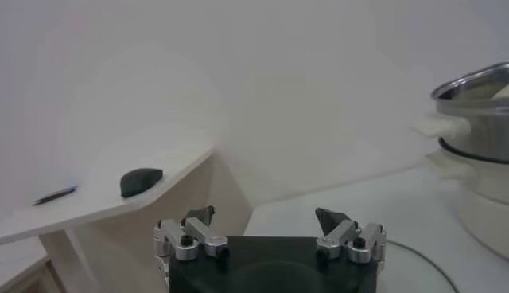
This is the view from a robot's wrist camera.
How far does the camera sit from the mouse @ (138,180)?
48.7 cm
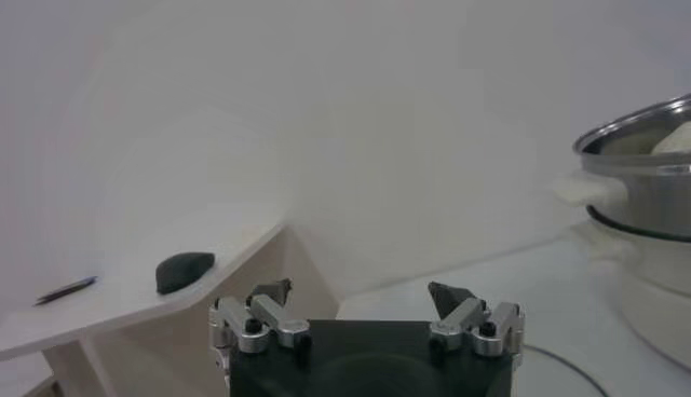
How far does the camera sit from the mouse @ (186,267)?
48.7 cm
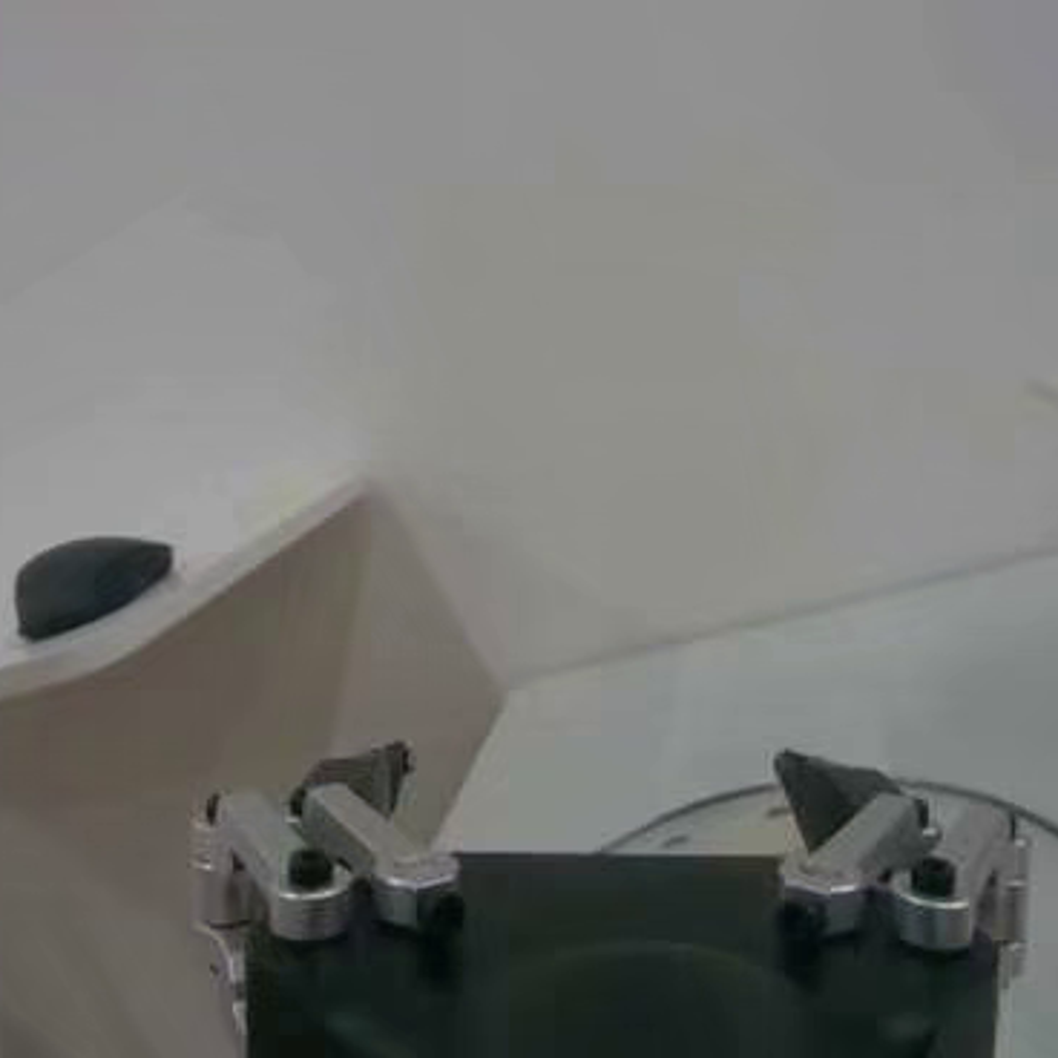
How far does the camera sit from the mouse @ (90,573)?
49.5 cm
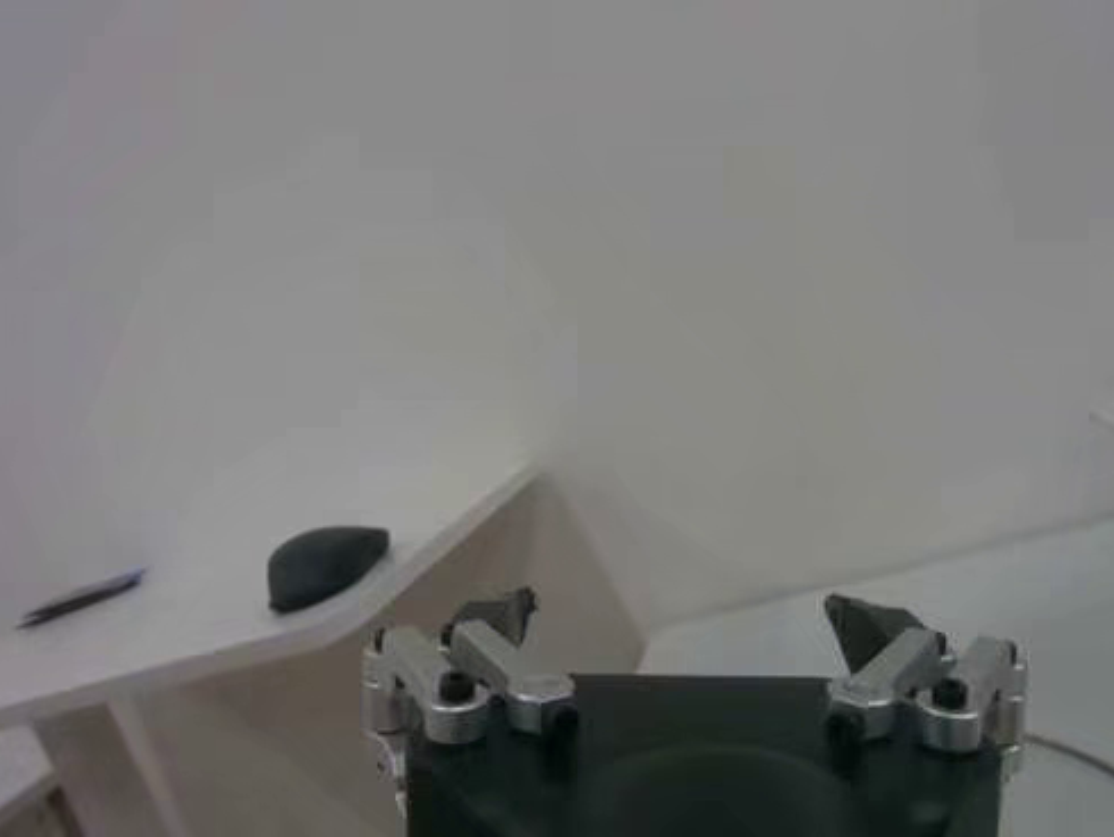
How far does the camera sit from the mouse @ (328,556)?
49.3 cm
